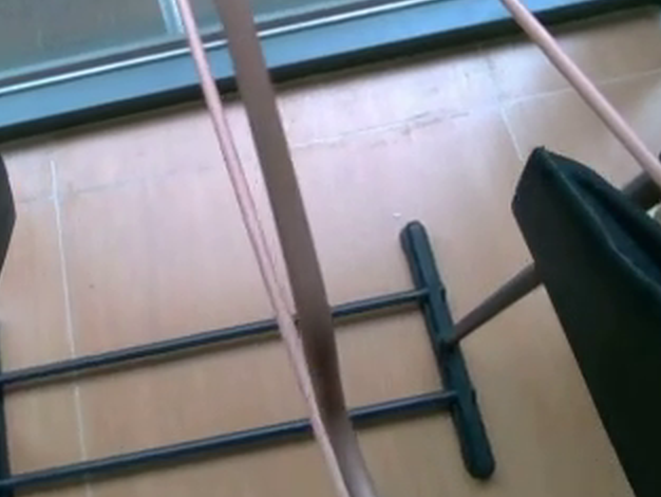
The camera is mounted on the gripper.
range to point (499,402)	1150 mm
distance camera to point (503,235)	1212 mm
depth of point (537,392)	1159 mm
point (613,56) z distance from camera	1302 mm
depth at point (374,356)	1149 mm
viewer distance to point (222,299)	1147 mm
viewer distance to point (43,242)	1140 mm
